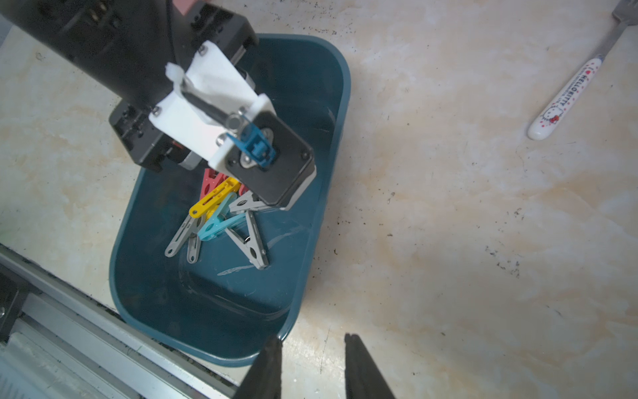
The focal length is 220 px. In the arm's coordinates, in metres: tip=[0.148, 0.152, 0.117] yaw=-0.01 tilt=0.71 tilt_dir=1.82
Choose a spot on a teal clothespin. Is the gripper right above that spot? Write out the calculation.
Teal clothespin: pixel (218, 223)
Going straight down, the gripper lands at: (342, 296)
Offset right in the picture: about -0.126 m
Offset up in the picture: about 0.063 m
Picture right, in the arm's axes = (cos(yaw), sin(yaw)) = (cos(-0.01), sin(-0.01)) = (1.000, -0.010)
Picture up, in the arm's axes = (-sin(yaw), cos(yaw)) = (0.010, 1.000)
Move = offset right * picture right + offset up * picture up = -0.126 * (1.000, -0.010) + 0.063 * (0.010, 1.000) = (-0.125, 0.064) m
Goal = tip + move = (0.148, 0.152) + (-0.125, 0.064) = (0.023, 0.216) m
Distance to move = sqrt((-0.125)^2 + 0.064^2) = 0.140 m
Lined up (within 0.02 m)? 0.140 >= 0.02, so no
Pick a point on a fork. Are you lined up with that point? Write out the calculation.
Fork: pixel (543, 125)
Going straight down, the gripper lands at: (342, 296)
Offset right in the picture: about 0.167 m
Offset up in the picture: about 0.131 m
Picture right, in the arm's axes = (cos(yaw), sin(yaw)) = (cos(-0.01), sin(-0.01)) = (1.000, -0.010)
Picture up, in the arm's axes = (-sin(yaw), cos(yaw)) = (0.010, 1.000)
Move = offset right * picture right + offset up * picture up = 0.167 * (1.000, -0.010) + 0.131 * (0.010, 1.000) = (0.168, 0.129) m
Goal = tip + move = (0.148, 0.152) + (0.168, 0.129) = (0.316, 0.281) m
Distance to move = sqrt(0.168^2 + 0.129^2) = 0.212 m
Lined up (within 0.02 m)? 0.212 >= 0.02, so no
